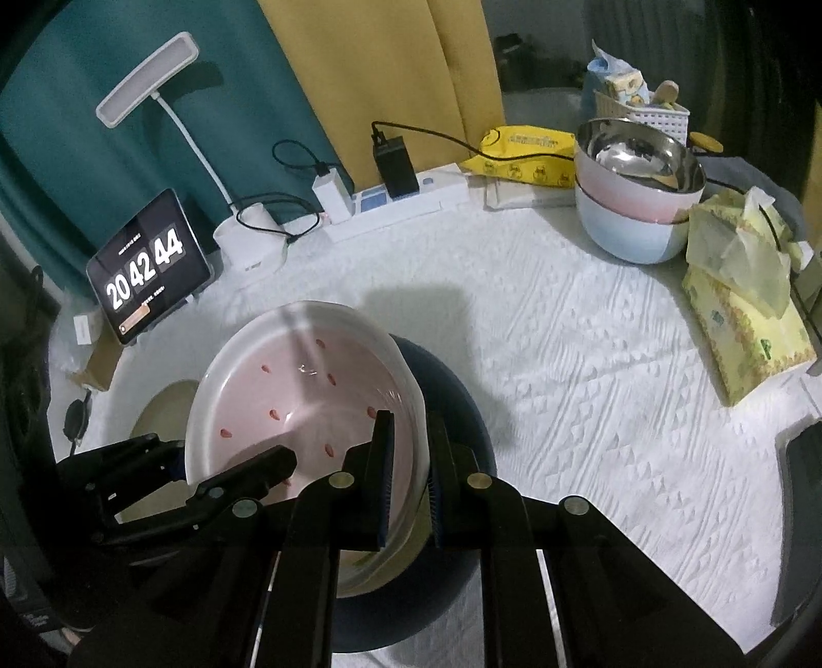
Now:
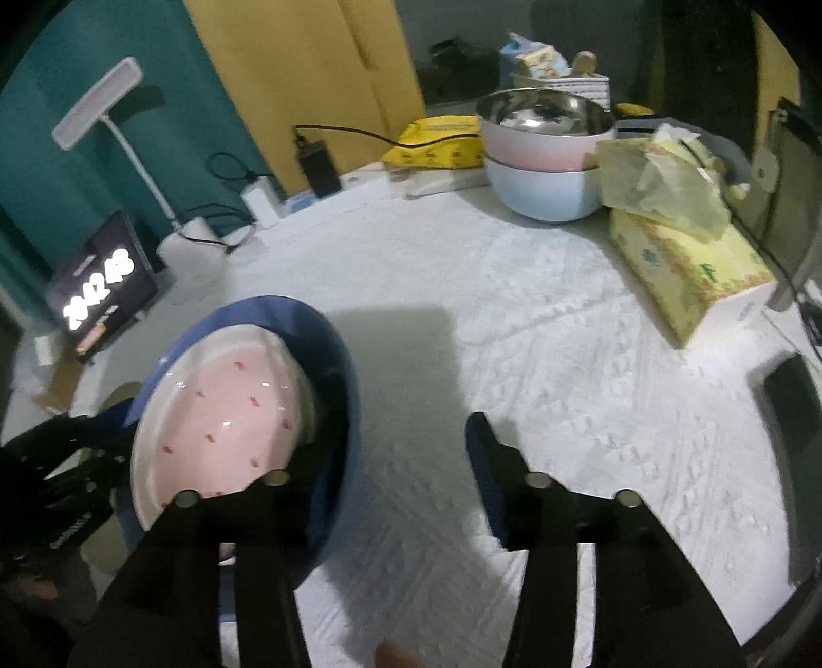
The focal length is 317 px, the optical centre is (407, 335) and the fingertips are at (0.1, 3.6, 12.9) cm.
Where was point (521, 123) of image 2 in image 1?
[614, 155]
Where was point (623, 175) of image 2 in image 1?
[711, 243]
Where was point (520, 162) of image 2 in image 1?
[616, 206]
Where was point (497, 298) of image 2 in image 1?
[579, 337]
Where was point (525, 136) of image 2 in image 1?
[625, 183]
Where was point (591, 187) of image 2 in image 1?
[676, 239]
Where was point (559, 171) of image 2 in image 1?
[651, 222]
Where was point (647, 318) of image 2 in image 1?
[705, 373]
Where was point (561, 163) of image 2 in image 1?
[655, 215]
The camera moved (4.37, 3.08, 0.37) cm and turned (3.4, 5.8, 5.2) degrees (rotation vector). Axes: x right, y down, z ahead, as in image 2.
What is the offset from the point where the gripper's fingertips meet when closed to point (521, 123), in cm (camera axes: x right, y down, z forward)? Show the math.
Match in image 1: (614, 155)
Lens distortion: too large to triangulate
Depth by eye ~ 22.4 cm
Right of the camera ~ 10.2 cm
Down from the camera ~ -18.9 cm
Offset = (right, down, depth) - fingertips = (10.2, -18.9, 22.4) - (0.1, 3.6, 12.9) = (10.1, -22.5, 9.5) cm
Between the fingers? no
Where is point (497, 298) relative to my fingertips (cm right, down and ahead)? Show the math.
Match in image 1: (579, 337)
Lens distortion: large, but it has little effect on this depth
Without the rotation = (579, 337) rotated by (-3.4, -5.8, -5.2) degrees = (540, 342)
Parallax in y = 342 - 298 = 44 px
Pixels from centre = 342 - 335 = 7 px
Depth = (focal length * move down - pixels from centre * move ahead) / parallax = (317 * 3.08 - 7 * 0.37) / 44 = (976.36 - 2.59) / 44 = 973.77 / 44 = 22.1 cm
Right of the camera ~ 6.5 cm
Down from the camera ~ -2.6 cm
Offset = (right, down, depth) - fingertips = (6.5, -2.6, 22.1) - (0.1, 3.6, 12.9) = (6.4, -6.2, 9.2) cm
Between the fingers? no
